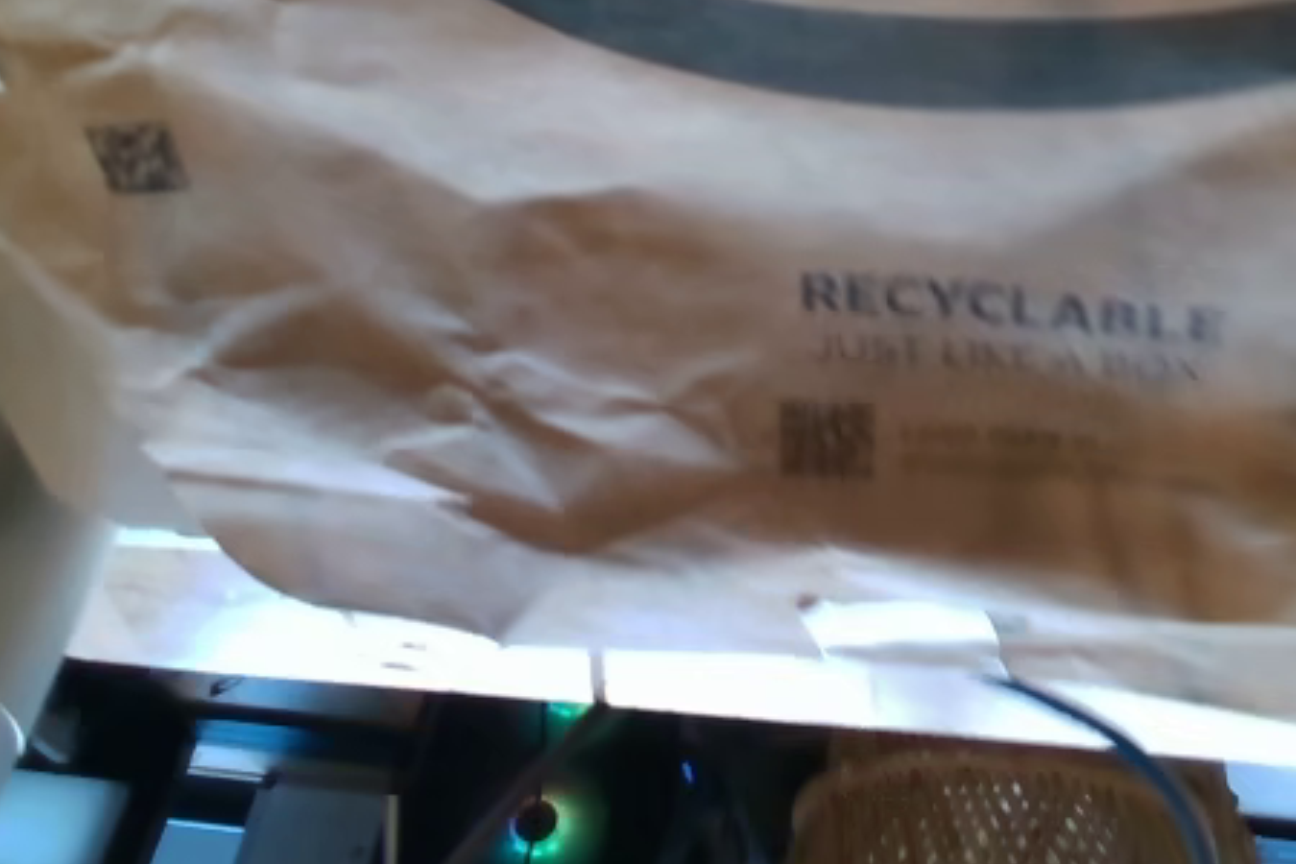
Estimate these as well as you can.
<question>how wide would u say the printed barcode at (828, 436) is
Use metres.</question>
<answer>I'd put it at 0.022 metres.</answer>
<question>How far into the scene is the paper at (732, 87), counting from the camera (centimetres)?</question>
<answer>About 34.4 centimetres.</answer>
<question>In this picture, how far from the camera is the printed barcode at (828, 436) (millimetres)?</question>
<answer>Close to 416 millimetres.</answer>
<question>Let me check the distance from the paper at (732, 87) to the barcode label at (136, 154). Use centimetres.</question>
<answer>roughly 13.4 centimetres</answer>
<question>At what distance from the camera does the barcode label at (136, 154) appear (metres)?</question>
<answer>Close to 0.380 metres.</answer>
